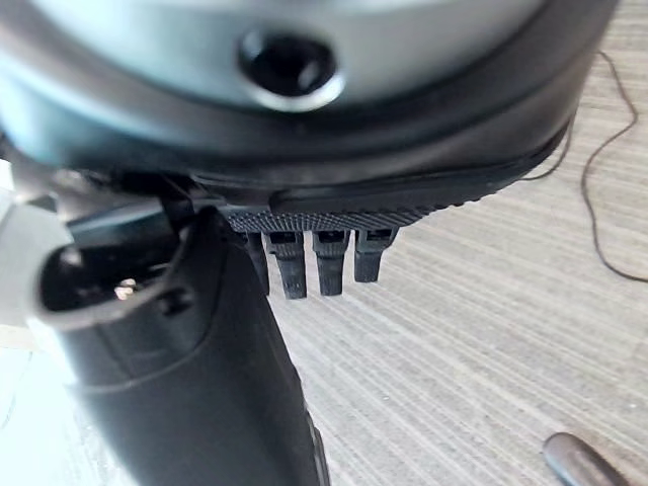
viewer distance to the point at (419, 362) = 63.8 centimeters.
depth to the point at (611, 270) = 52.7 centimeters.
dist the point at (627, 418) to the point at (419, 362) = 31.8 centimeters.
